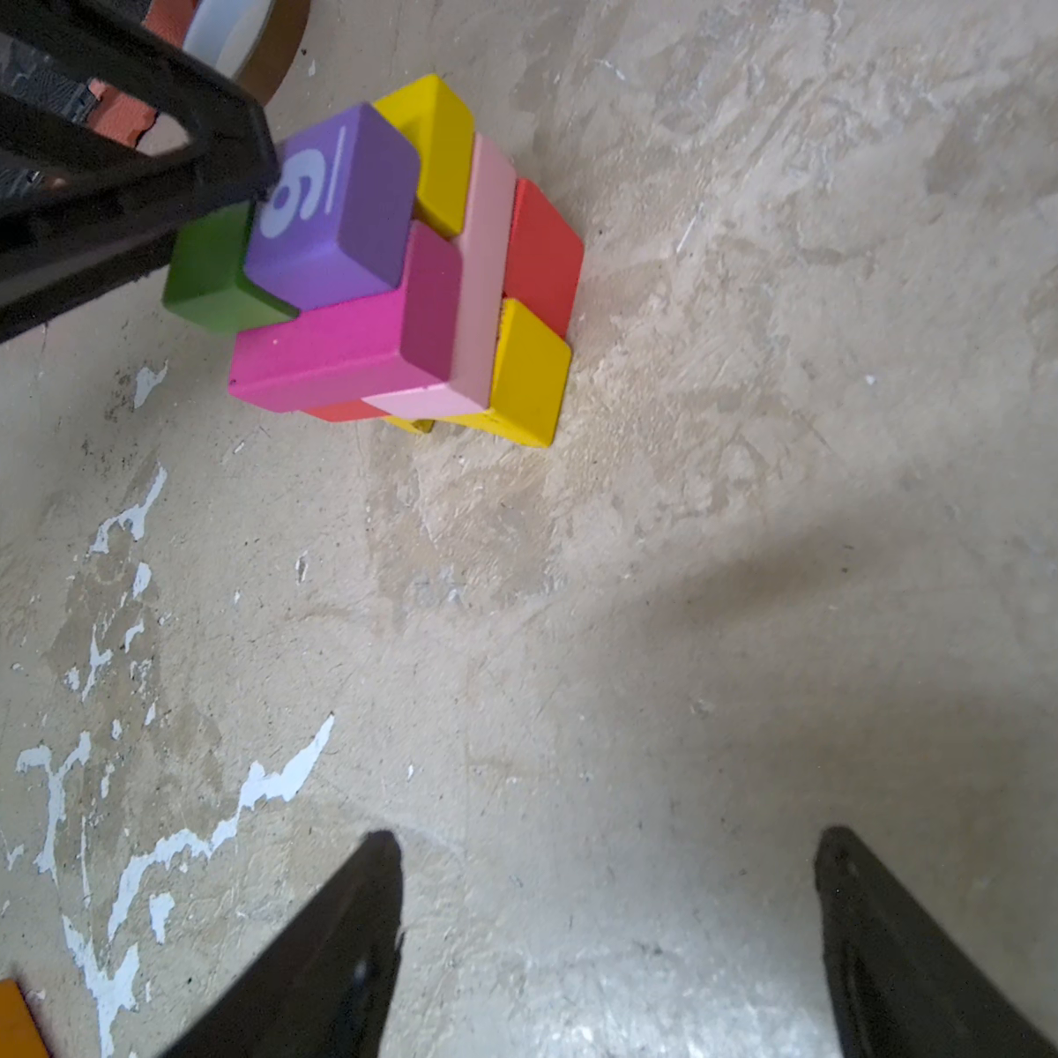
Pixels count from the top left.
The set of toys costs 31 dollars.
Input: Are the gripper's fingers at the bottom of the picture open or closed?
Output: They are open.
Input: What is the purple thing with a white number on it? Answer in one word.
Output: Block
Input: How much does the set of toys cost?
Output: The set of toys costs 31 dollars.
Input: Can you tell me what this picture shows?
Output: A stack of colourful blocks stands on a worn, scuffed surface with peeling paint, with dark gripper fingers at the bottom edge and another black object reaching in at the upper left.
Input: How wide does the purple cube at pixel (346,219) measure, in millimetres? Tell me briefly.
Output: 28 mm wide.
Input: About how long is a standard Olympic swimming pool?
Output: 50 metres
